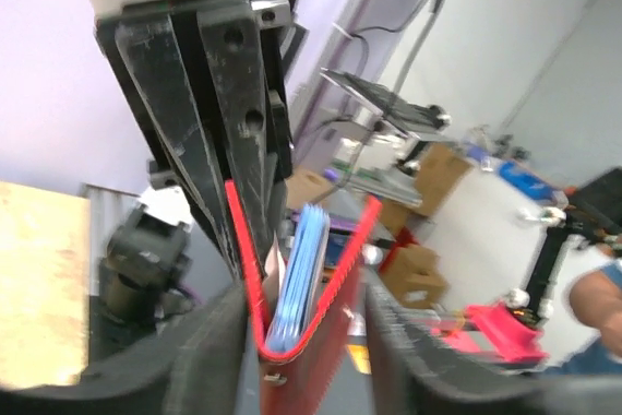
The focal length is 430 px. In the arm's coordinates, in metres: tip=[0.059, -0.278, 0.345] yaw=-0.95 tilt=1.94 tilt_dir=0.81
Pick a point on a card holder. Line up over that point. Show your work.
Card holder: pixel (283, 389)
Spot straight below the gripper: (304, 291)
Error right in the image ≈ 0.005 m (measured parallel to the ground, though from here the point appears left of the landing spot)
Error up in the image ≈ -0.020 m
Image right, in the arm's axes = (cos(yaw), sin(yaw)) = (cos(-0.95), sin(-0.95)) = (0.582, -0.813)
Image up, in the arm's axes = (-sin(yaw), cos(yaw)) = (0.813, 0.582)
Move = error right × image right + error up × image up = 0.005 × (0.582, -0.813) + (-0.020) × (0.813, 0.582) = (-0.013, -0.016) m
Goal = tip + move = (0.059, -0.278) + (-0.013, -0.016) = (0.046, -0.294) m
Length of the move = √((-0.013)² + (-0.016)²) = 0.021 m
Lined up already (within 0.02 m)? 0.021 ≥ 0.02, so no
